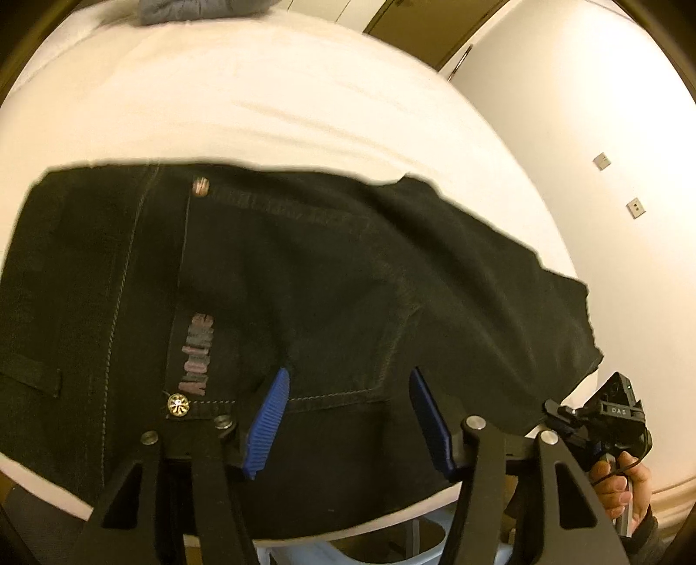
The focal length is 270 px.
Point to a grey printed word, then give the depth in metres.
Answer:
(197, 354), 0.109 metres

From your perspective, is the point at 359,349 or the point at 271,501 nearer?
the point at 271,501

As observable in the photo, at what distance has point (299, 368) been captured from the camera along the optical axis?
12.8 cm

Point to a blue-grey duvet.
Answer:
(195, 8)

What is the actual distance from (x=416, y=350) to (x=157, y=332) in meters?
0.148

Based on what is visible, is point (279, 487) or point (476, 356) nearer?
point (279, 487)

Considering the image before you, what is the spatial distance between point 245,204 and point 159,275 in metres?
0.069

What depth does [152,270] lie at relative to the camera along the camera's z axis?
0.112 meters

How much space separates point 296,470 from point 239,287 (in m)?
0.097

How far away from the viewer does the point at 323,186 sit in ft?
0.595

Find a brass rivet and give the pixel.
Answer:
(178, 404)

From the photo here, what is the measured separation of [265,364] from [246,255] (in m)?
0.060

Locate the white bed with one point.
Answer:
(260,100)

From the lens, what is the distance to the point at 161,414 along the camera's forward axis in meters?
0.090

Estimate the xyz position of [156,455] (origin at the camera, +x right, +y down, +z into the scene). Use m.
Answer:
(-0.055, 0.047, 0.050)

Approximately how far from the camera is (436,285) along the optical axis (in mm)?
187

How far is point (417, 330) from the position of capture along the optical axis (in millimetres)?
165

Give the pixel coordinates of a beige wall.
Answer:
[609,130]

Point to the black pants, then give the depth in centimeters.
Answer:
(304,278), 14.7 centimeters

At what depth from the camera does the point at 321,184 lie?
0.182 metres

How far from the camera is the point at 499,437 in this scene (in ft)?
0.206

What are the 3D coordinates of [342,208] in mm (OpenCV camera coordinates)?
(-4, -59, 177)

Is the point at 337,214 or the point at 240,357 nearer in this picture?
the point at 240,357
